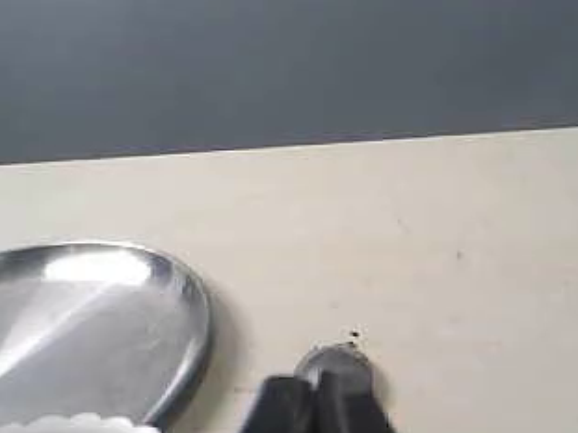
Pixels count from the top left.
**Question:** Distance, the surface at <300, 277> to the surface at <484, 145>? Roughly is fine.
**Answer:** 0.19 m.

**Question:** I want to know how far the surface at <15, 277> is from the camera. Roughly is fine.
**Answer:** 0.58 m.

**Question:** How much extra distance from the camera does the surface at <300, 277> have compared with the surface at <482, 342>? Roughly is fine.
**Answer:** 0.08 m.

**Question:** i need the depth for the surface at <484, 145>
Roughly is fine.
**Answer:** 0.65 m.

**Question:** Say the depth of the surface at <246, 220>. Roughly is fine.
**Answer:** 0.61 m.

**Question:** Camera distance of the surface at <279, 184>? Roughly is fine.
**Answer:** 0.65 m.

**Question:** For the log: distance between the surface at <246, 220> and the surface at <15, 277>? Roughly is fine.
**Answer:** 0.15 m.

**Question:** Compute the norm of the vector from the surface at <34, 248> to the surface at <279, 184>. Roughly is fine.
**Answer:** 0.17 m.

